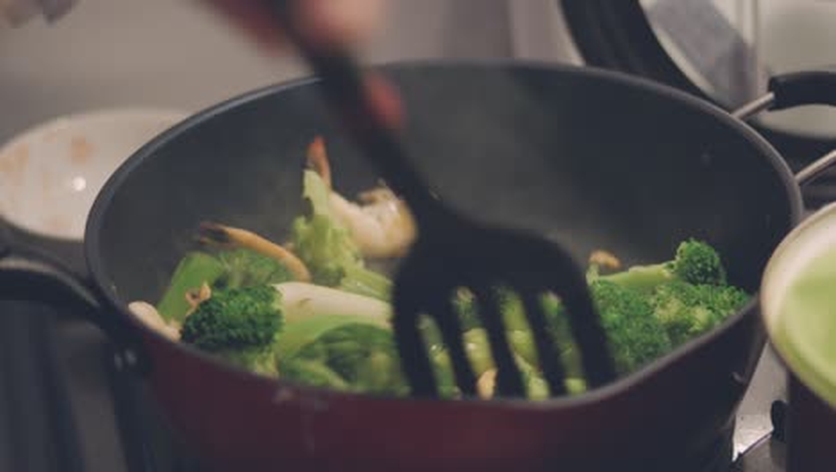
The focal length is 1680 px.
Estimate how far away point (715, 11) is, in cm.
84.8
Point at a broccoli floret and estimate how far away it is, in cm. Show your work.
Position in the image: (349, 360)
Endpoints: (279, 358), (399, 363)
Apparent size = sqrt((399 - 279)^2 + (363 - 358)^2) = 120 px
Physical size: about 4.4 cm
Depth = focal length * physical size / apparent size = 1680 * 4.4 / 120 = 61.6 cm
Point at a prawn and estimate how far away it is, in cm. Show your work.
Position in the image: (370, 213)
Endpoints: (308, 152), (406, 251)
Apparent size = sqrt((406 - 308)^2 + (251 - 152)^2) = 139 px
Physical size: about 6.1 cm
Depth = focal length * physical size / apparent size = 1680 * 6.1 / 139 = 73.7 cm
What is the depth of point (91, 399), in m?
0.690
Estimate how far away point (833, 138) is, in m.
0.793
